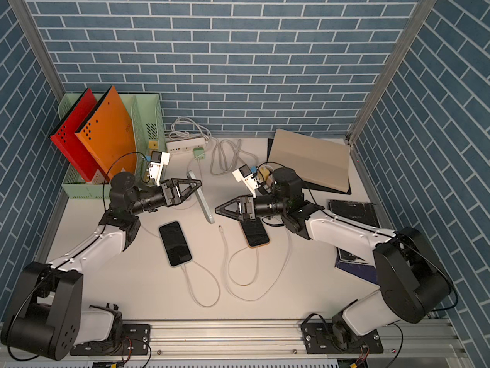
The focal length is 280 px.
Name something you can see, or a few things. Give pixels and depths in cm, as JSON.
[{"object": "right phone pink case", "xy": [254, 229], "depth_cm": 94.3}, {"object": "white power strip", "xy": [187, 147], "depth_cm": 115.9}, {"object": "coiled white power cord", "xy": [224, 155], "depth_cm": 117.8}, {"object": "red file folder", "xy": [65, 135], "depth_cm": 84.4}, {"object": "aluminium front rail", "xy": [400, 337], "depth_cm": 68.8}]
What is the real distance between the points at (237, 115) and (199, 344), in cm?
81.7
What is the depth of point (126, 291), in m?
0.814
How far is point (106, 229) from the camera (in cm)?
60.9
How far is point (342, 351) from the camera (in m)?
0.725
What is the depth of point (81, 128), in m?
0.821
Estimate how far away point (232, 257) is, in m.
0.896
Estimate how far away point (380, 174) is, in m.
1.086
